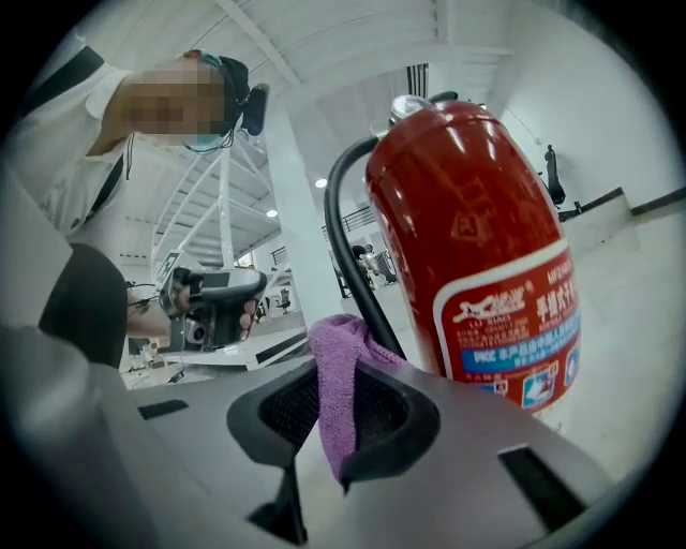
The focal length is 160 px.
The image puts the surface at (301, 335) at a depth of 39.9 inches.
The image puts the surface at (200, 350) at a depth of 6.6 inches.
The image puts the surface at (392, 295) at a depth of 38.1 inches.
The image puts the surface at (330, 152) at a depth of 213.3 inches.
The image puts the surface at (233, 174) at a depth of 37.4 inches.
